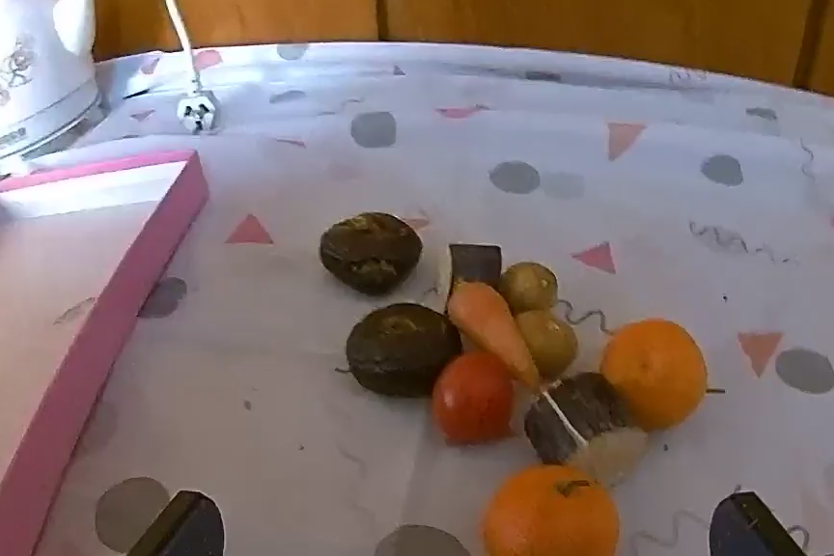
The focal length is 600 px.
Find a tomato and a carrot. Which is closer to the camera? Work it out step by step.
Tomato: pixel (475, 396), depth ≈ 20.0 cm
Carrot: pixel (475, 304), depth ≈ 22.6 cm
Depths: 20.0 < 22.6
Closer: tomato
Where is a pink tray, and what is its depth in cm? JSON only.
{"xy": [13, 283], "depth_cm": 26.9}
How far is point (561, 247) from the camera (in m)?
0.30
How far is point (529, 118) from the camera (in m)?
0.36
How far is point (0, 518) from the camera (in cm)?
13.8
